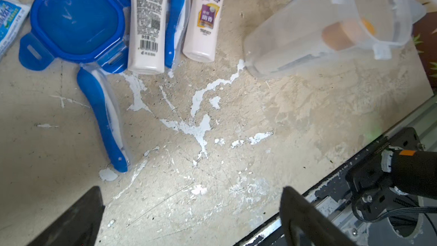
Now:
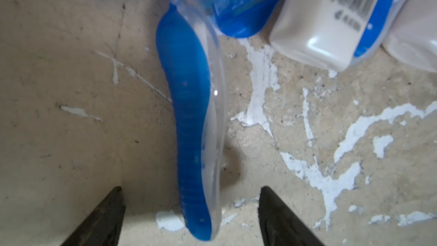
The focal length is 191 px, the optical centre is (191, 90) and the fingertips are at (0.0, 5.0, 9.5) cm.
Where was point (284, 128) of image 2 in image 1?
[157, 107]
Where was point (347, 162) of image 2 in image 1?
[200, 115]
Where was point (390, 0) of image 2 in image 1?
[172, 42]
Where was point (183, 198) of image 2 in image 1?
[107, 151]
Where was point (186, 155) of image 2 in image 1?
[102, 128]
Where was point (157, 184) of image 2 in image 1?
[95, 154]
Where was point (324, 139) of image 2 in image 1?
[181, 107]
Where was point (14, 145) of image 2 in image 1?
[13, 151]
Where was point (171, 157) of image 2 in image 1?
[99, 137]
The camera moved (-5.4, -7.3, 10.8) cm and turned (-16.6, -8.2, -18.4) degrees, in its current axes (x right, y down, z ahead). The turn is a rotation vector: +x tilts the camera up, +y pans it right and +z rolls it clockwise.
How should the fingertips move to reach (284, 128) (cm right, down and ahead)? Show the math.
Match in image 1: (157, 107)
Lens distortion: small
Without the rotation = (157, 107) rotated by (16.6, 8.2, 18.4) degrees = (189, 45)
Disparity in x = 189 - 284 = -95 px
Pixels from centre = 189 - 191 = -2 px
Depth = (focal length * move right - pixels from centre * move ahead) / disparity = (191 * (-5.4) - (-2) * 10.8) / (-95) = (-1031.4 - (-21.6)) / (-95) = -1009.8 / (-95) = 10.6 cm
Right of the camera = (x - centre x) * depth / focal length = (284 - 191) * 10.6 / 191 = 5.2 cm
Down from the camera = (y - centre y) * depth / focal length = (128 - 90) * 10.6 / 191 = 2.1 cm
Offset = (right, down, depth) - fingertips = (5.2, 2.1, 10.6) - (0.0, 5.0, 9.5) = (5.2, -2.9, 1.1) cm
If I closed now, would that point be between the fingertips? no
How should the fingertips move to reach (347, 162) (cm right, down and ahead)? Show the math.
Match in image 1: (200, 115)
Lens distortion: small
Without the rotation = (200, 115) rotated by (16.6, 8.2, 18.4) degrees = (228, 66)
Disparity in x = 228 - 347 = -119 px
Pixels from centre = 228 - 191 = 37 px
Depth = (focal length * move right - pixels from centre * move ahead) / disparity = (191 * (-5.4) - 37 * 10.8) / (-119) = (-1031.4 - 399.6) / (-119) = -1431 / (-119) = 12.0 cm
Right of the camera ≈ 9.8 cm
Down from the camera ≈ 4.2 cm
Offset = (right, down, depth) - fingertips = (9.8, 4.2, 12.0) - (0.0, 5.0, 9.5) = (9.8, -0.8, 2.5) cm
If I closed now, would that point be between the fingertips? no
